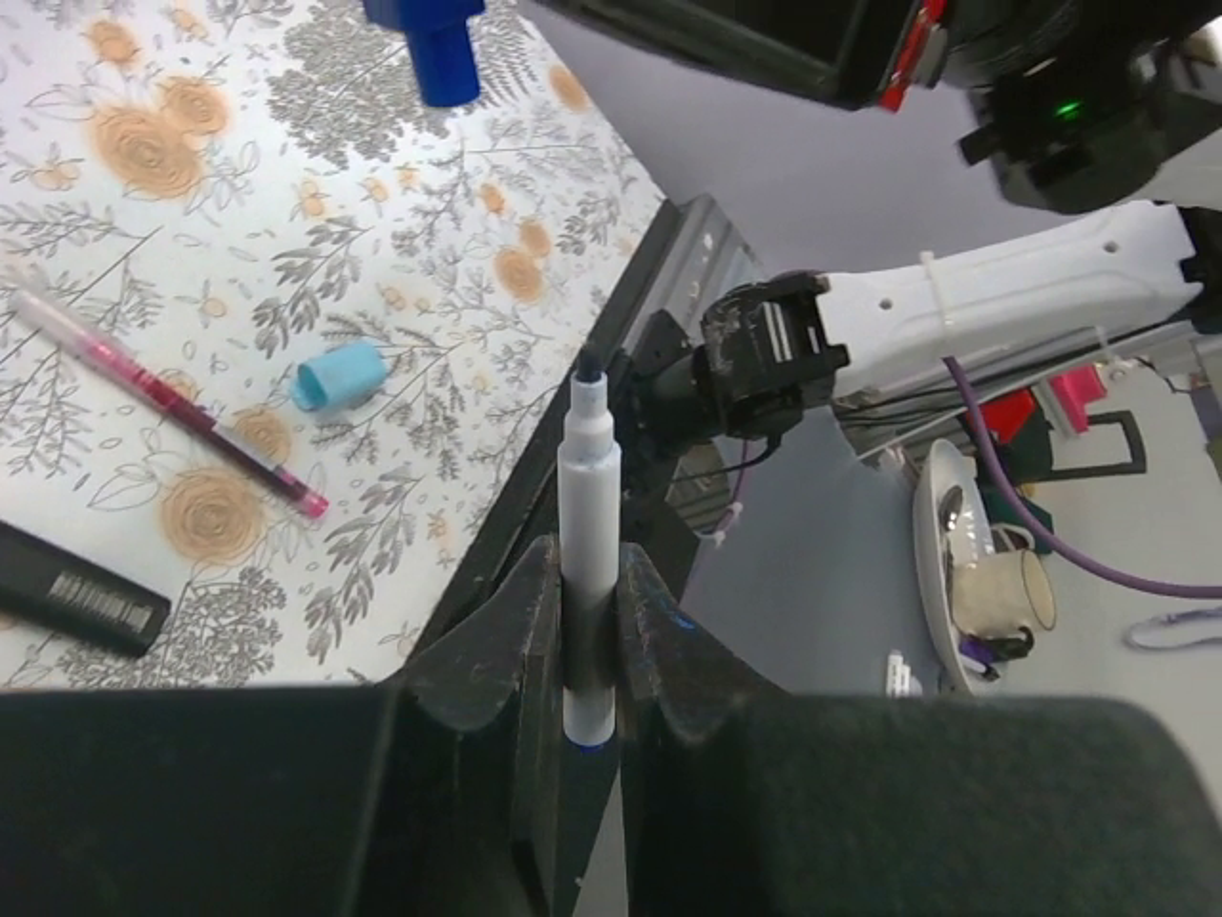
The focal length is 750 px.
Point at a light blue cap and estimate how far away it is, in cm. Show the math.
Pixel: (340, 377)
Endpoints: (293, 397), (383, 360)
Apparent span = √((383 − 293)² + (397 − 360)²) = 97 px
True span ≈ 4.6 cm
Depth = focal length × true span / apparent span = 750 × 4.6 / 97 = 35.6 cm
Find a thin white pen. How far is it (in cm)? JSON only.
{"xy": [587, 457], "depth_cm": 10.9}
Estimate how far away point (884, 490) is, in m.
0.821
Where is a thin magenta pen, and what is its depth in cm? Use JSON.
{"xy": [48, 316], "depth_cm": 28.5}
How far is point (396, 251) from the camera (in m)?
0.424
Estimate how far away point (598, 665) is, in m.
0.125
